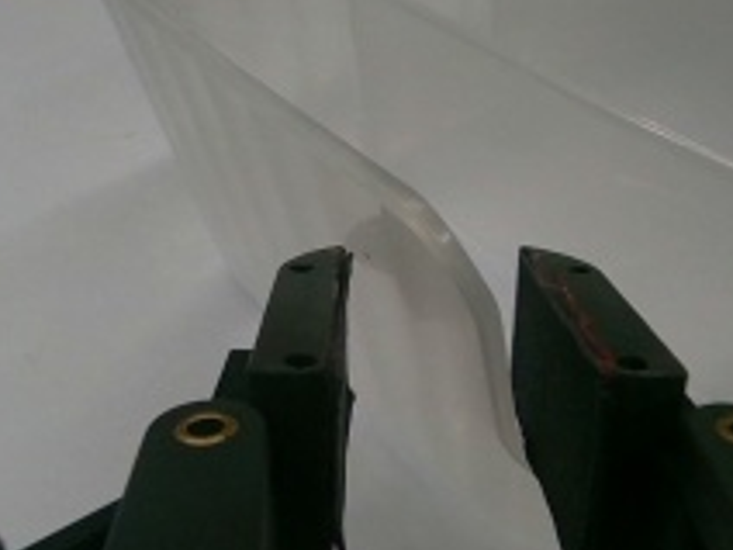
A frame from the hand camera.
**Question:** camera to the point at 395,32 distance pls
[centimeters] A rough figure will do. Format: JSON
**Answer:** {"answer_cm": 20}

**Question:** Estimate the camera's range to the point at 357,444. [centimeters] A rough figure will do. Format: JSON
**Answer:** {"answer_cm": 16}

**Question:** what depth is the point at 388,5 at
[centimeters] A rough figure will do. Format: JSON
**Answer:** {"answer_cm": 19}

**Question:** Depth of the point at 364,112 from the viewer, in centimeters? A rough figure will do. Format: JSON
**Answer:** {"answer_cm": 22}

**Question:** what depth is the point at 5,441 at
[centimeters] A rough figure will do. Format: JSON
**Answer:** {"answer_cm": 17}

